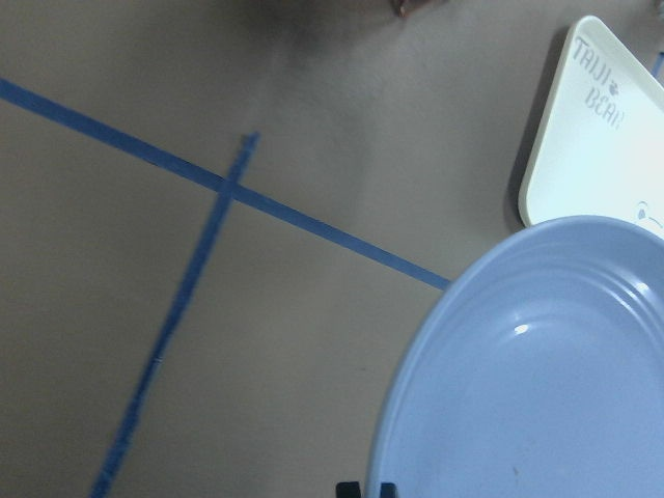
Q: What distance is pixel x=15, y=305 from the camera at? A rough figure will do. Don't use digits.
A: ten inches
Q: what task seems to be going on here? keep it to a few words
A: maybe handling a dish, not clear
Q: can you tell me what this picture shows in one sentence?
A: a light blue round dish and a white board-like item with lettering sit on a brownish surface marked with blue lines.
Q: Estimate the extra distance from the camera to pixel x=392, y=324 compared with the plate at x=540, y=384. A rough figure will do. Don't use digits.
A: seven inches
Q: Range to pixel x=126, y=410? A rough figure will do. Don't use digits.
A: eleven inches
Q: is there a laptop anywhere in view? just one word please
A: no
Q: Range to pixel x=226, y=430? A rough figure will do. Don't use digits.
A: twelve inches
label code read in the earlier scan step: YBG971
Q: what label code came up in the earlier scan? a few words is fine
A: YBG971
